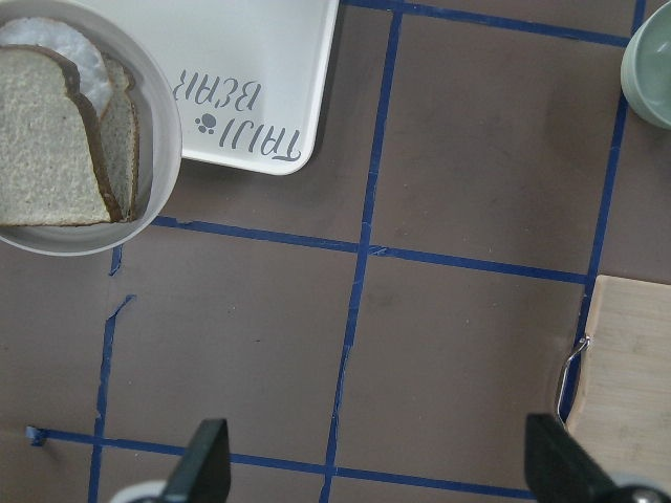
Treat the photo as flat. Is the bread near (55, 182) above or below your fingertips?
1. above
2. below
1. above
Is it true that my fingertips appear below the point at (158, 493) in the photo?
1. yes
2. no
2. no
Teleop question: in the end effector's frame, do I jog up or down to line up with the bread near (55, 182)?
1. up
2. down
1. up
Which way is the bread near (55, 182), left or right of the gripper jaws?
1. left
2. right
1. left
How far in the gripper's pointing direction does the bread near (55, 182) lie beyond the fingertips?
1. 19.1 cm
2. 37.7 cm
1. 19.1 cm
